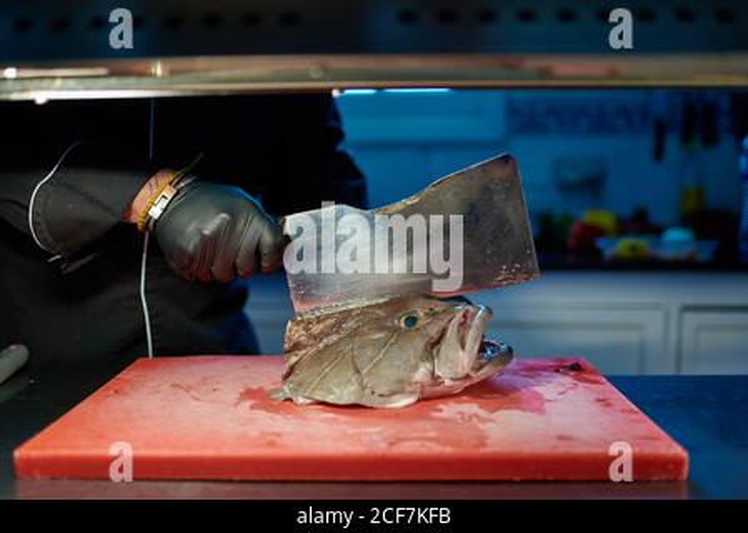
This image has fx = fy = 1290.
**Question:** The wristwatch and the red cutting board: which of them is farther from the lens? Reply in plain English.
**Answer:** The farther one is the wristwatch.

**Question:** Please tell me the depth of the metal cleaver as seen from the camera. (in inches) Reply in plain English.
**Answer:** Looks like 44.5 in.

**Question:** Check whether the distance from the camera to the gray rubber glove is below 20 in. Return a boolean.
**Answer:** false

